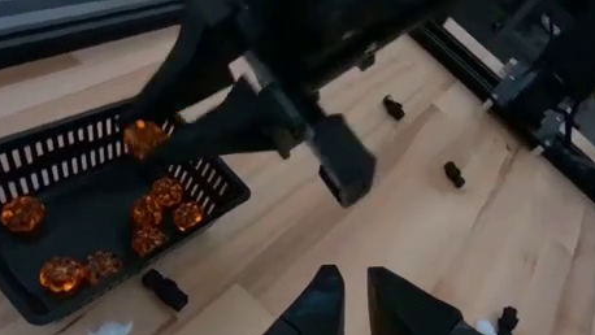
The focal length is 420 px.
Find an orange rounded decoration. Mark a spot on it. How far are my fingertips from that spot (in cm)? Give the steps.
Where the fingertips would meet: pixel (362, 289), depth ≈ 11.0 cm
Orange rounded decoration: pixel (22, 212), depth ≈ 27.1 cm
Ahead = object depth - fingertip depth = 27.1 - 11.0 = 16.1 cm
Right of the fingertips ≈ -20.6 cm
Down from the fingertips ≈ -2.1 cm
Total distance = √(ahead² + right² + down²) = √(16.1² + (-20.6)² + (-2.1)²) = 26.2 cm
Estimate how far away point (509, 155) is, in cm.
63.6
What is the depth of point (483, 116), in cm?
66.6
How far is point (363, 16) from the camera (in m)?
0.196
